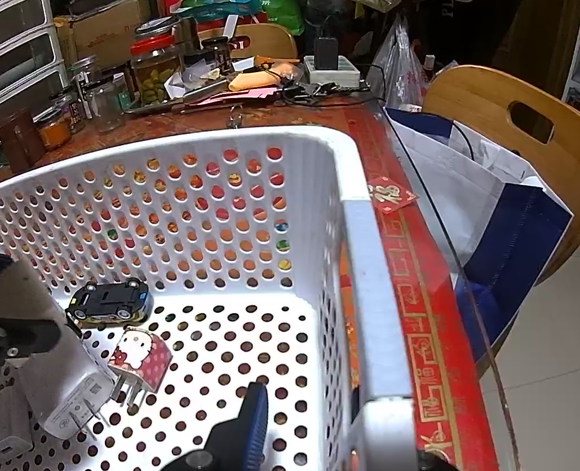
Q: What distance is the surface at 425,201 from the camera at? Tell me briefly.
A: The range from the camera to the surface at 425,201 is 13.5 in.
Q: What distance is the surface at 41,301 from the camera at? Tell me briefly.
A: The range from the camera to the surface at 41,301 is 6.0 in.
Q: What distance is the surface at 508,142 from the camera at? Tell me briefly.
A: The range from the camera to the surface at 508,142 is 19.4 in.
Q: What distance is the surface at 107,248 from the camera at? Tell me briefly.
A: The range from the camera to the surface at 107,248 is 8.7 in.
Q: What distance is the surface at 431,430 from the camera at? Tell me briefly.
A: The range from the camera to the surface at 431,430 is 6.6 in.
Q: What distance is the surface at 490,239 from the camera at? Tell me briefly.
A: The range from the camera to the surface at 490,239 is 17.2 in.
